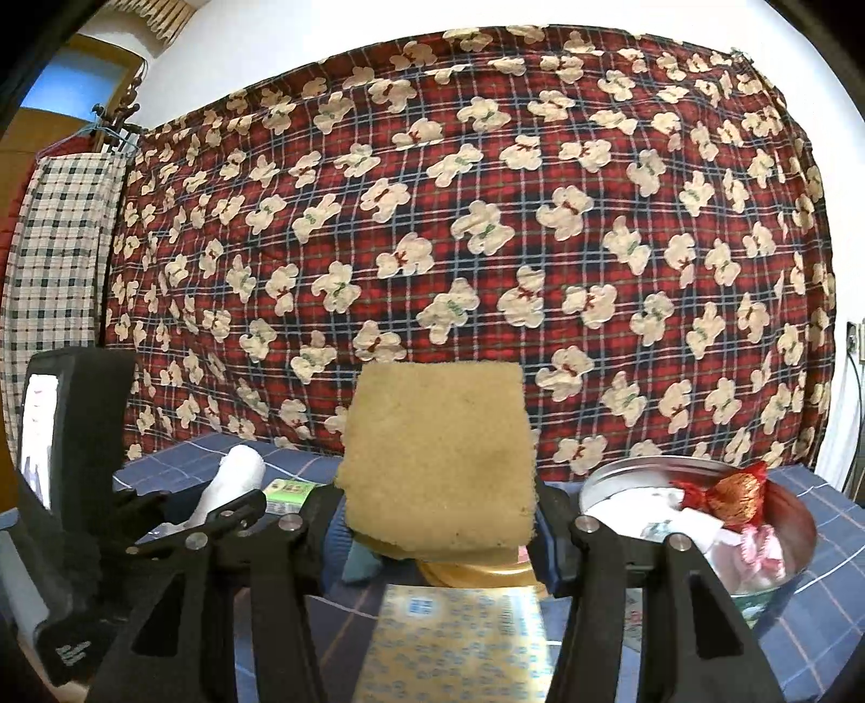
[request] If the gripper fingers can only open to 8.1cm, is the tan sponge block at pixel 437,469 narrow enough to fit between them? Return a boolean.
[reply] true
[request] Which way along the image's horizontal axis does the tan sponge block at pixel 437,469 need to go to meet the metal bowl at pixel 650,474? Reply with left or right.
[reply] right
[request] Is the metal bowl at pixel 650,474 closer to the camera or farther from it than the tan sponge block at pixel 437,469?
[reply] farther
